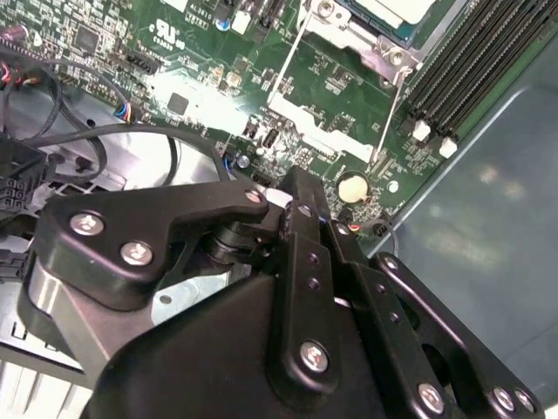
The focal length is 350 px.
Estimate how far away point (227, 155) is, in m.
0.225
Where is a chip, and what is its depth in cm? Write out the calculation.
Position in the image: (85, 39)
Endpoints: (76, 34), (96, 44)
Apparent size = √((96 - 76)² + (44 - 34)²) = 22 px
True size ≈ 1.2 cm
Distance = focal length × true size / apparent size = 350 × 1.2 / 22 = 19.1 cm
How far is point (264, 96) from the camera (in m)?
0.208
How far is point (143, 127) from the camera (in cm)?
21.0
